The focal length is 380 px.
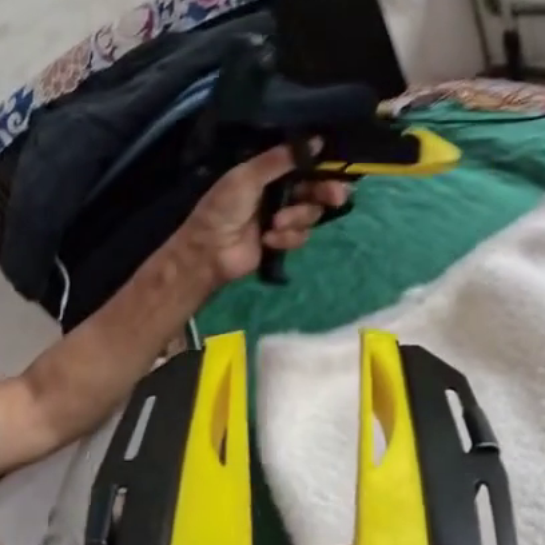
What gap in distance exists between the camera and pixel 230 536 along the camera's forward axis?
2.25 inches

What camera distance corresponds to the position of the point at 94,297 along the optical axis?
0.671 meters

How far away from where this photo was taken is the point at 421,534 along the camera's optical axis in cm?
5.3

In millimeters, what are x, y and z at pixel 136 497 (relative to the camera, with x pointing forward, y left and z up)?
(65, 29, -44)

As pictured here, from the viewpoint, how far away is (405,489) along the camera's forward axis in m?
0.063

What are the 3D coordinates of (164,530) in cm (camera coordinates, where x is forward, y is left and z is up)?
(5.9, 2.2, -4.7)

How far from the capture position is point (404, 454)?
7.0cm

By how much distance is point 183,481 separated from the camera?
0.225 ft

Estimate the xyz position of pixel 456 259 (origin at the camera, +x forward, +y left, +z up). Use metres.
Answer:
(0.444, -0.231, 0.022)

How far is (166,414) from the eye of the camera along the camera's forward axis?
8.6 cm

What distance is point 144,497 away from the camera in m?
0.065

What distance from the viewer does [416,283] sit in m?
0.447
